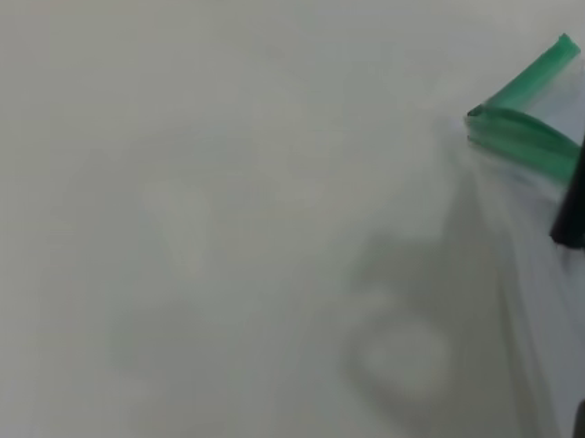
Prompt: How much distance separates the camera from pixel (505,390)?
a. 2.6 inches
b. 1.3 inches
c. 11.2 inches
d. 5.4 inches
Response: c

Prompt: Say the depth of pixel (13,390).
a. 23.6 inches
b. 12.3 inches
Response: b

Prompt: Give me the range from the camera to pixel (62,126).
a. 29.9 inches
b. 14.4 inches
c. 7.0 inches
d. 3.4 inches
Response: b

